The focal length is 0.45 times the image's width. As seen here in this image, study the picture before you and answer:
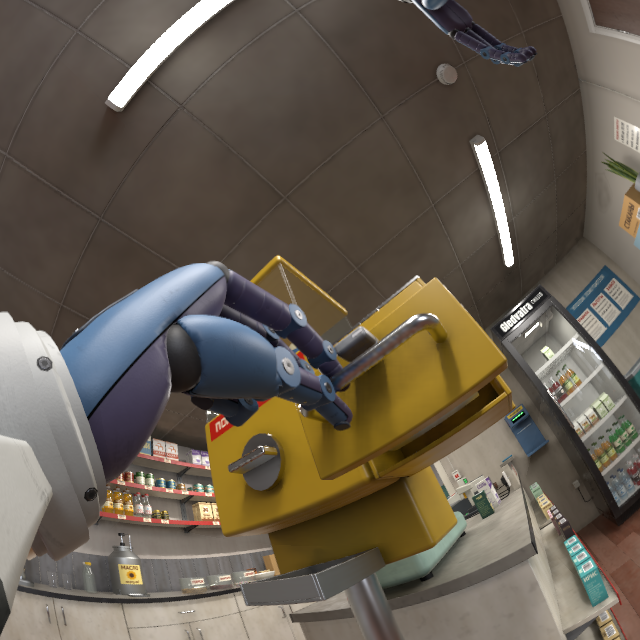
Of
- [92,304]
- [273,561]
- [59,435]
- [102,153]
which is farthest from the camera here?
[273,561]

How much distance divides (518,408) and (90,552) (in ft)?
11.57

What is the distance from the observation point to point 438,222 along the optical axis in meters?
1.53

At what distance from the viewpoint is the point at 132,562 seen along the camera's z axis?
1.09m

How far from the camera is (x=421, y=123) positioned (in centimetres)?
108.0

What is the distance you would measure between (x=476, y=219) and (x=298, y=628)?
10.610 ft

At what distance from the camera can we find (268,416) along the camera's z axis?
36.6 cm

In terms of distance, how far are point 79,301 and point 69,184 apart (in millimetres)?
621

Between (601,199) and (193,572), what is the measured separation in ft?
15.73

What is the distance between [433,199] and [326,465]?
1.57m

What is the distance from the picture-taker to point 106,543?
3.880 feet

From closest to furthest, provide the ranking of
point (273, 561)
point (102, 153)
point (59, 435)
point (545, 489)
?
point (59, 435), point (102, 153), point (545, 489), point (273, 561)

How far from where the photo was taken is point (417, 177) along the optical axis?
4.224ft

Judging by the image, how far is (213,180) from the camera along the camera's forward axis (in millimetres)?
1023

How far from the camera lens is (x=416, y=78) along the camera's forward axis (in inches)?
35.90

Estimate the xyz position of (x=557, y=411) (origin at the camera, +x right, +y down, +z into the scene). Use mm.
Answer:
(1649, 635, 1450)

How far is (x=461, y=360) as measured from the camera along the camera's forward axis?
16.3 centimetres

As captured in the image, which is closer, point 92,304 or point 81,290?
point 81,290

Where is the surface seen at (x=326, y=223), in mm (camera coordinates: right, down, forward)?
(31, -465, 1335)

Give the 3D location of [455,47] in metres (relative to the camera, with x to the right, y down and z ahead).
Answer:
(0.634, -1.275, 0.804)

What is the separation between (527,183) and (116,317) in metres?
2.29

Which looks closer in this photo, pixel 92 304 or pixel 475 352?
pixel 475 352

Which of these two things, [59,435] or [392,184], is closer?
[59,435]
